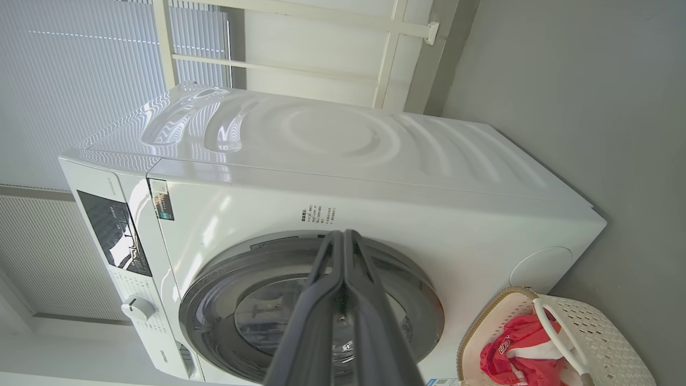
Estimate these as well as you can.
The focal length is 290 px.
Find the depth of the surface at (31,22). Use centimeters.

119.9 centimeters.

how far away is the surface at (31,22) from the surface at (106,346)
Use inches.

My estimate is 85.8 inches.

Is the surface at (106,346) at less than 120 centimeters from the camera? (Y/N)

N

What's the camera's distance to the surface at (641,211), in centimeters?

Approximately 43.7 centimeters.

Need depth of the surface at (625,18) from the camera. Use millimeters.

Around 497 millimeters.

